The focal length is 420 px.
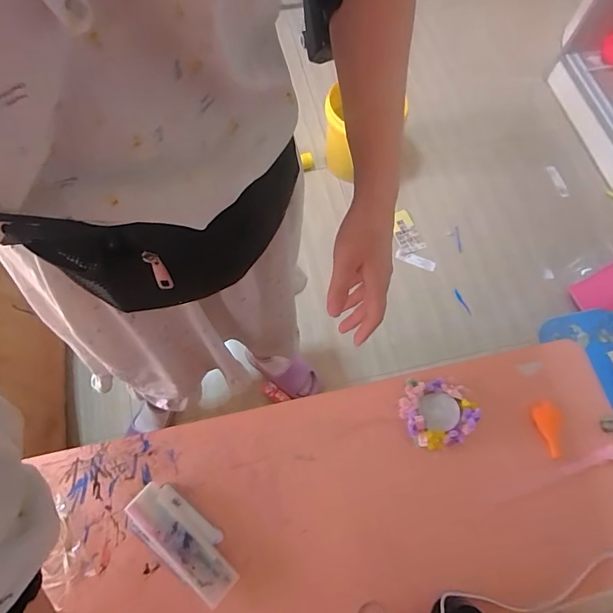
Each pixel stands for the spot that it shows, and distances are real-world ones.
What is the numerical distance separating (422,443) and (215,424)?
0.25 metres

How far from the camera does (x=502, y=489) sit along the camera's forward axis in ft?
1.61

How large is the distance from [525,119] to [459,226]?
2.582 feet

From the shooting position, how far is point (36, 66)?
0.631ft

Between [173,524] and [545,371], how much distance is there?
50.2 cm

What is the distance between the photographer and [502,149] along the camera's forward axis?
6.035ft

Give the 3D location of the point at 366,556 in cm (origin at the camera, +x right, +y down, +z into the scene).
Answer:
(6.6, 27.5, 45.9)

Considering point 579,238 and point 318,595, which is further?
point 579,238

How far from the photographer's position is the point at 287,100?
33.5 cm

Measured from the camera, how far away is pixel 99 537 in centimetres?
45.7

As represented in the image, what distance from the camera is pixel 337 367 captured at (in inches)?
49.75

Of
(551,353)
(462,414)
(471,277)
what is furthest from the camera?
(471,277)

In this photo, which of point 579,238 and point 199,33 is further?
point 579,238

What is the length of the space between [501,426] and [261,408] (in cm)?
30.1

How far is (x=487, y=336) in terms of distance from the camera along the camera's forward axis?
1318mm

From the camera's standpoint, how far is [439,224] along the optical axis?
1482mm

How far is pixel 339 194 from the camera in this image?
4.899 feet

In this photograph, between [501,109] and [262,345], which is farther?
[501,109]

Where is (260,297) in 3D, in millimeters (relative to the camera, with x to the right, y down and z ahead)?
(-67, -14, 613)

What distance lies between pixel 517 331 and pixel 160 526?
1.22m

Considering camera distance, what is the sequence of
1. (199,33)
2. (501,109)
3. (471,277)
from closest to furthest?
(199,33)
(471,277)
(501,109)

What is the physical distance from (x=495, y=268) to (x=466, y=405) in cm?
105.2

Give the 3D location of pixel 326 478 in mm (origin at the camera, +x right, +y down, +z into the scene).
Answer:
(24, 202, 487)
